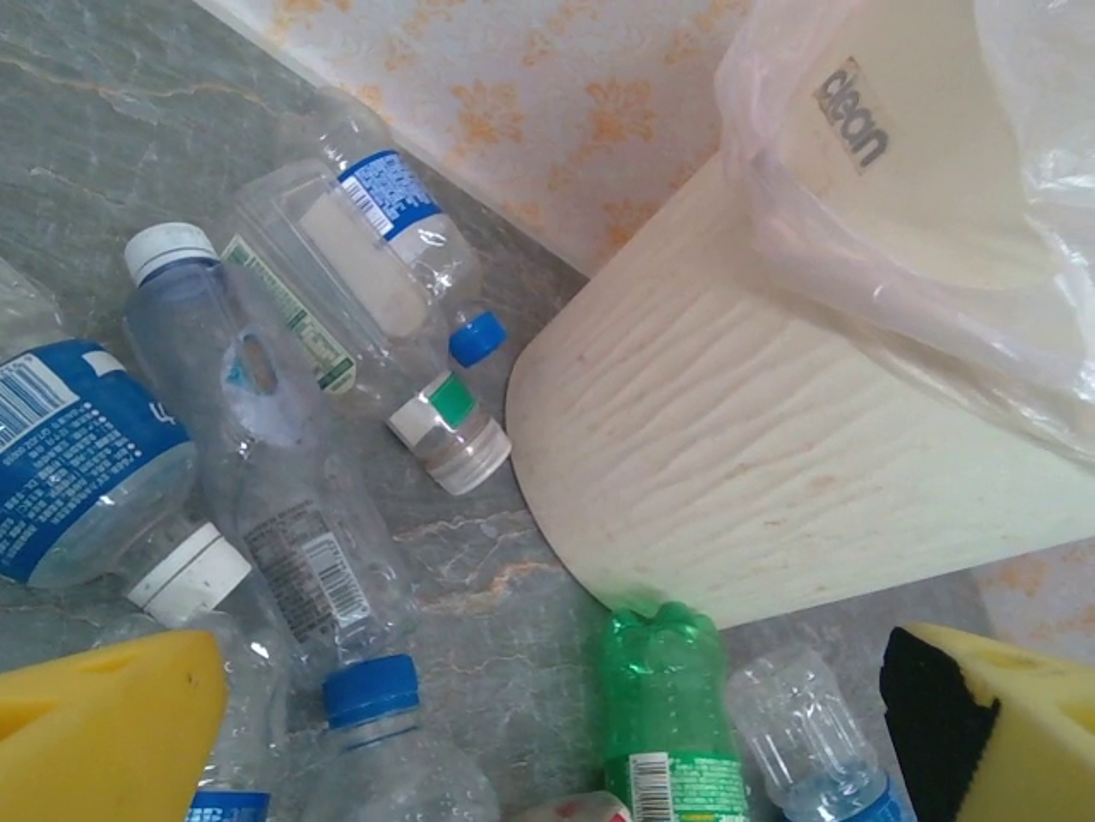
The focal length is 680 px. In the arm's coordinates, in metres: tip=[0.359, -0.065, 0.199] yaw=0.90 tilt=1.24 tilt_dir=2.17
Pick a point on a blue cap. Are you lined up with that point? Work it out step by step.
Blue cap: pixel (370, 689)
Where the gripper would land, going straight down: (219, 789)
Error right in the image ≈ 0.045 m
Error up in the image ≈ 0.037 m
Image right, in the arm's axes = (cos(yaw), sin(yaw)) = (cos(0.90), sin(0.90)) = (0.622, 0.783)
Image up, in the arm's axes = (-sin(yaw), cos(yaw)) = (-0.783, 0.622)
Move = error right × image right + error up × image up = 0.045 × (0.622, 0.783) + 0.037 × (-0.783, 0.622) = (-0.001, 0.058) m
Goal = tip + move = (0.359, -0.065) + (-0.001, 0.058) = (0.358, -0.007) m
Length of the move = √((-0.001)² + 0.058²) = 0.058 m
Lined up (within 0.02 m)? 0.058 ≥ 0.02, so no
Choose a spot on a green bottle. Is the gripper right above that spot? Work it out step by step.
Green bottle: pixel (671, 752)
Where the gripper would land, going straight down: (219, 789)
Error right in the image ≈ 0.181 m
Error up in the image ≈ 0.034 m
Image right, in the arm's axes = (cos(yaw), sin(yaw)) = (cos(0.90), sin(0.90)) = (0.622, 0.783)
Image up, in the arm's axes = (-sin(yaw), cos(yaw)) = (-0.783, 0.622)
Move = error right × image right + error up × image up = 0.181 × (0.622, 0.783) + 0.034 × (-0.783, 0.622) = (0.086, 0.163) m
Goal = tip + move = (0.359, -0.065) + (0.086, 0.163) = (0.445, 0.098) m
Length of the move = √(0.086² + 0.163²) = 0.184 m
Lined up (within 0.02 m)? 0.184 ≥ 0.02, so no
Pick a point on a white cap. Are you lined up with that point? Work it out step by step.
White cap: pixel (165, 244)
Where the gripper would land, going straight down: (219, 789)
Error right in the image ≈ -0.071 m
Error up in the image ≈ 0.179 m
Image right, in the arm's axes = (cos(yaw), sin(yaw)) = (cos(0.90), sin(0.90)) = (0.622, 0.783)
Image up, in the arm's axes = (-sin(yaw), cos(yaw)) = (-0.783, 0.622)
Move = error right × image right + error up × image up = -0.071 × (0.622, 0.783) + 0.179 × (-0.783, 0.622) = (-0.184, 0.056) m
Goal = tip + move = (0.359, -0.065) + (-0.184, 0.056) = (0.175, -0.009) m
Length of the move = √((-0.184)² + 0.056²) = 0.192 m
Lined up (within 0.02 m)? 0.192 ≥ 0.02, so no
